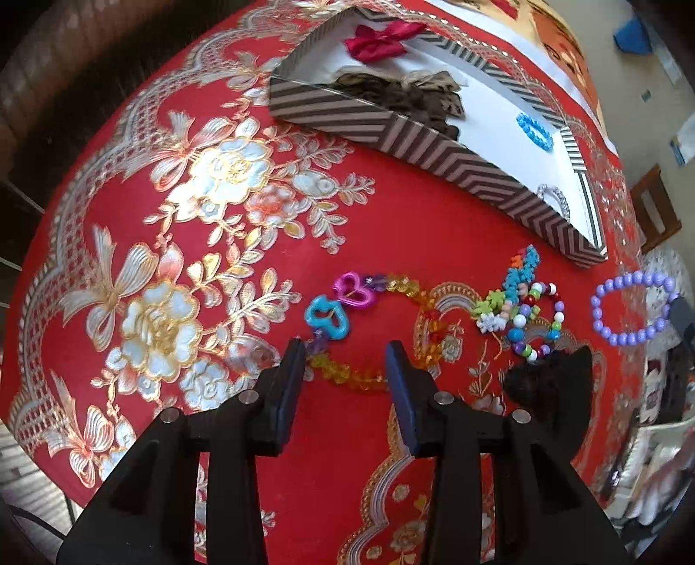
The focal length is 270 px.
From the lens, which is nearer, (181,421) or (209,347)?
(181,421)

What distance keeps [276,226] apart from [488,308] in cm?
13.7

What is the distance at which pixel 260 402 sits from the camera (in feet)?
0.252

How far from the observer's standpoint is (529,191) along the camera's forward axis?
14.4 centimetres

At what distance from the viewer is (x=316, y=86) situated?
12.3cm

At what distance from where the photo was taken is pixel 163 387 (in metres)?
0.109

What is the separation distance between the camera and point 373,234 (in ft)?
0.498

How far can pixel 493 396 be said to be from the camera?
146 millimetres

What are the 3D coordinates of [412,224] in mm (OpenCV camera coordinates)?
(42, -37, 159)

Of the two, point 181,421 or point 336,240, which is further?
point 336,240

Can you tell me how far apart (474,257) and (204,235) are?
0.168 meters

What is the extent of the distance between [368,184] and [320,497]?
0.187 m

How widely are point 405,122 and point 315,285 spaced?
0.107m

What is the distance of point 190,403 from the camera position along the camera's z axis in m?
0.111

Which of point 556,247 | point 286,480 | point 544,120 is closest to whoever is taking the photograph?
point 286,480

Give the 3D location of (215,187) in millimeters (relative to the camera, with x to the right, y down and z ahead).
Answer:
(-76, -57, 138)

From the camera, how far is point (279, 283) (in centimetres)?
13.5
